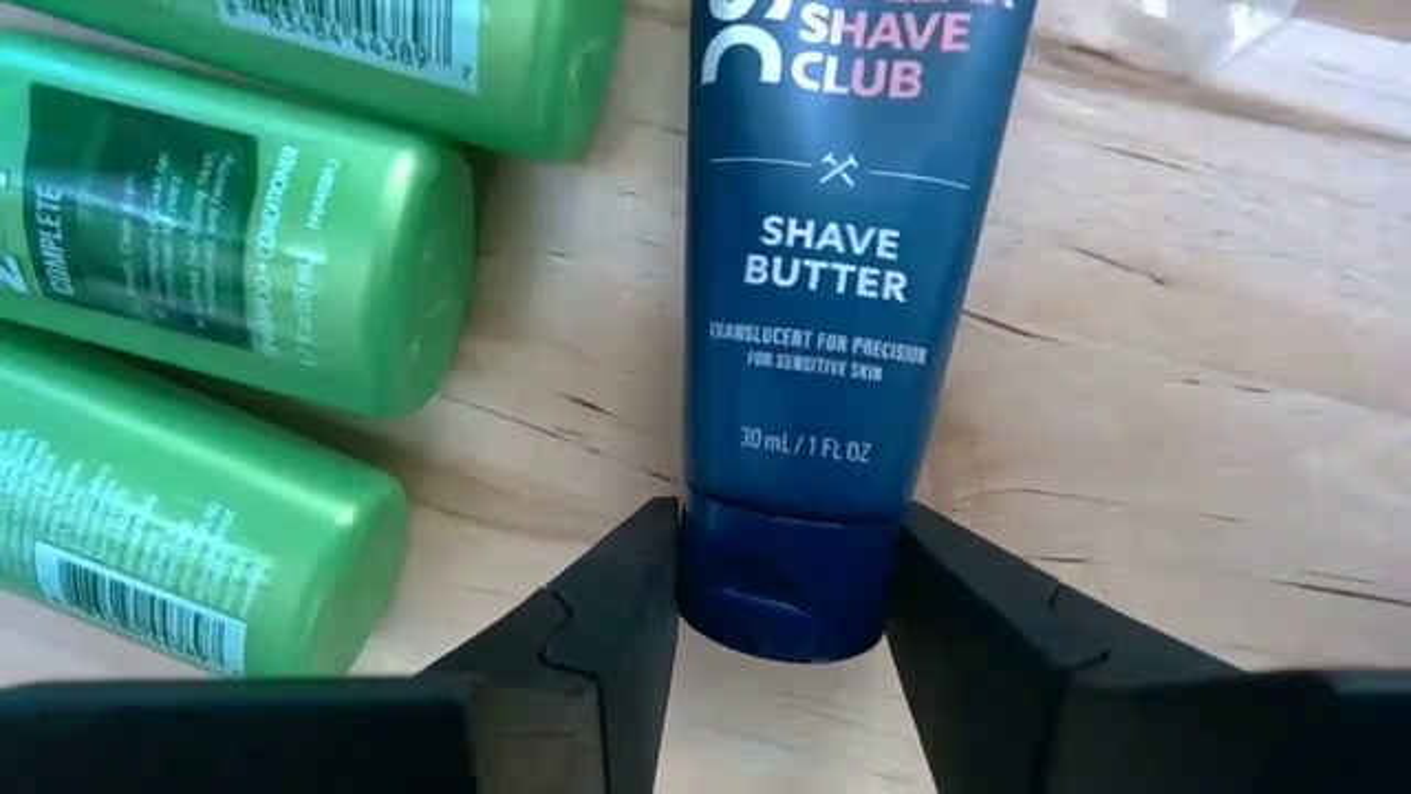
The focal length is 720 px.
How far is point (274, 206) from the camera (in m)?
0.08
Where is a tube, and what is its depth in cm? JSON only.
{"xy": [849, 89], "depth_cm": 6.8}
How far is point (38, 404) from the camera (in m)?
0.10
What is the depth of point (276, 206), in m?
0.08
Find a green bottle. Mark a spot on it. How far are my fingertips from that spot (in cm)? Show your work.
Where the fingertips would meet: pixel (790, 519), depth ≈ 10.9 cm
Green bottle: pixel (237, 241), depth ≈ 8.2 cm
Ahead = object depth - fingertip depth = 8.2 - 10.9 = -2.7 cm
Right of the fingertips ≈ -6.7 cm
Down from the fingertips ≈ -3.7 cm
Total distance = √(ahead² + right² + down²) = √((-2.7)² + (-6.7)² + (-3.7)²) = 8.1 cm
